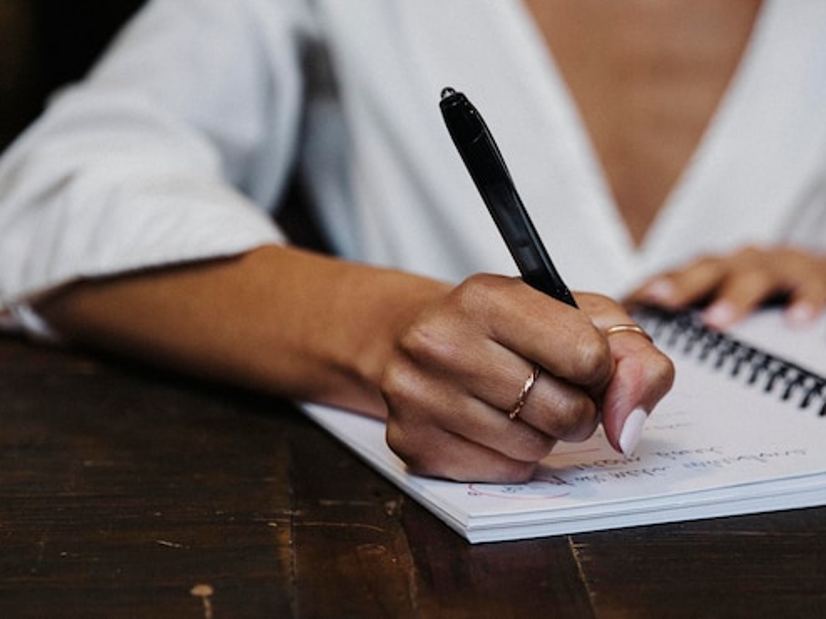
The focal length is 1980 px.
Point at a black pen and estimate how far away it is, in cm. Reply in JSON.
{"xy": [500, 194], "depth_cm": 66.3}
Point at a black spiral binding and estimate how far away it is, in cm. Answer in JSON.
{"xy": [781, 375], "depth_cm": 79.5}
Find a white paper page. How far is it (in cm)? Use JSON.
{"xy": [667, 465], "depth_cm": 70.7}
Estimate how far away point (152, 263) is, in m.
0.867
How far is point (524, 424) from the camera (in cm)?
68.6
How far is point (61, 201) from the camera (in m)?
0.913
